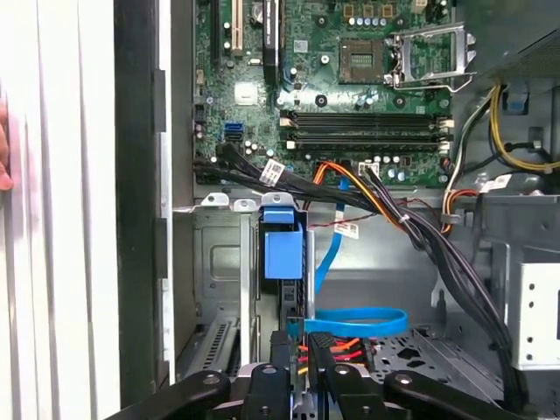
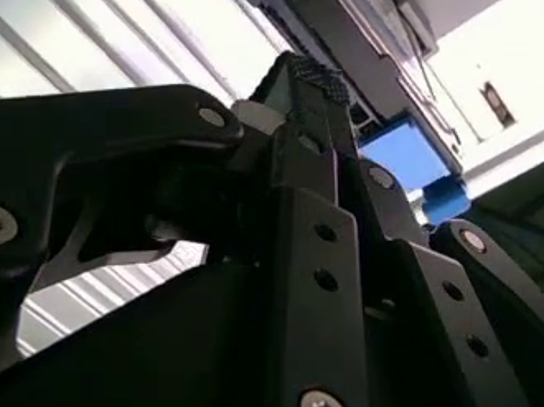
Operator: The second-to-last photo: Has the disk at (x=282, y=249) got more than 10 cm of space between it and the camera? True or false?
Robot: True.
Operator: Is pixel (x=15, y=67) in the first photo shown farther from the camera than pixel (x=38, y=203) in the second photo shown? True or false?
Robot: True.
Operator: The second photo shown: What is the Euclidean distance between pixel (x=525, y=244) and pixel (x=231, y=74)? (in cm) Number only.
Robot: 128.3
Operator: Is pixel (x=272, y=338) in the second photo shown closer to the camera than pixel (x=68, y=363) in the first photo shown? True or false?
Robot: True.
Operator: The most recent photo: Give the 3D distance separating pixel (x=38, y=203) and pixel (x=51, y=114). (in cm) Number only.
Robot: 1.9
